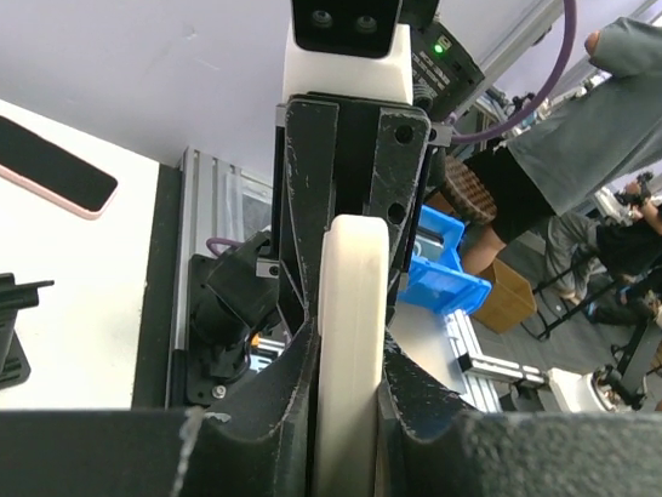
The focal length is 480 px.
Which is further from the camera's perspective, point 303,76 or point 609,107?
point 609,107

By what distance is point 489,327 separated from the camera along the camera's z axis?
2922mm

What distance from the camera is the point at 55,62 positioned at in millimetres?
614

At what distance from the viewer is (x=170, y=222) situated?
2.083 ft

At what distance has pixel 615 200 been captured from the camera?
307.1 centimetres

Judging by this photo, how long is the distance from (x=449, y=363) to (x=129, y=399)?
1.774 ft

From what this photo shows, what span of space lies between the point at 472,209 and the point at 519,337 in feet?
5.273

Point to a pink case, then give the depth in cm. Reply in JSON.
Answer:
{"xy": [39, 165], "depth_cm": 54.8}

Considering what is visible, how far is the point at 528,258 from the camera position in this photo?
3725mm

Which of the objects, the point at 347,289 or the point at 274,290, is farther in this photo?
the point at 274,290

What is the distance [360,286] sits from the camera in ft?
0.327

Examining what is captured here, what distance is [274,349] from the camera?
1.994ft

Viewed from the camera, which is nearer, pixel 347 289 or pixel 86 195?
pixel 347 289

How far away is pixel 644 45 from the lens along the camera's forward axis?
4.468 feet

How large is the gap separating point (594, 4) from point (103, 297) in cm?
325.2

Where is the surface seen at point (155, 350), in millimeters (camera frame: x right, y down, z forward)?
(-186, 109, 507)

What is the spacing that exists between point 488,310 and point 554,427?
297.9cm

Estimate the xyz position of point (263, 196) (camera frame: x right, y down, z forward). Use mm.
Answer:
(-108, -82, 780)
